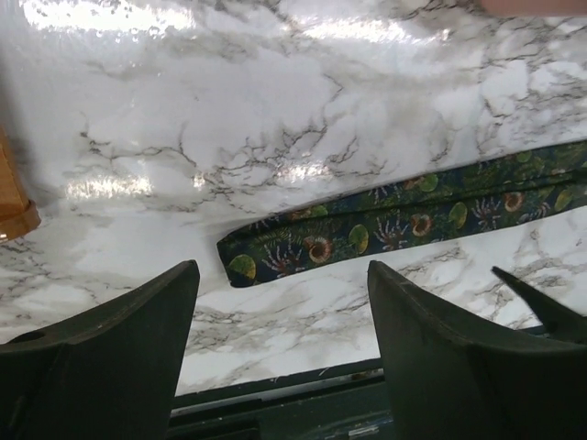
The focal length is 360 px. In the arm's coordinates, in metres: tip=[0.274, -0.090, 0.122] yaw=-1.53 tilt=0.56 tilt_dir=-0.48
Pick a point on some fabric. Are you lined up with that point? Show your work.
Fabric: at (512, 190)
Going straight down, the gripper lands at: (239, 193)
Offset right in the image ≈ 0.232 m
Offset up in the image ≈ -0.017 m
Image right, in the arm's axes = (cos(yaw), sin(yaw)) = (cos(-1.53), sin(-1.53)) = (0.041, -0.999)
Image up, in the arm's axes = (-sin(yaw), cos(yaw)) = (0.999, 0.041)
Move = offset right · image right + offset up · image up = 0.232 · (0.041, -0.999) + (-0.017) · (0.999, 0.041) = (-0.007, -0.232) m
New position = tip + move = (0.274, -0.090) + (-0.007, -0.232) = (0.267, -0.322) m
Distance to move = √((-0.007)² + (-0.232)²) = 0.232 m
Lined up (within 0.02 m)? 0.232 ≥ 0.02, so no
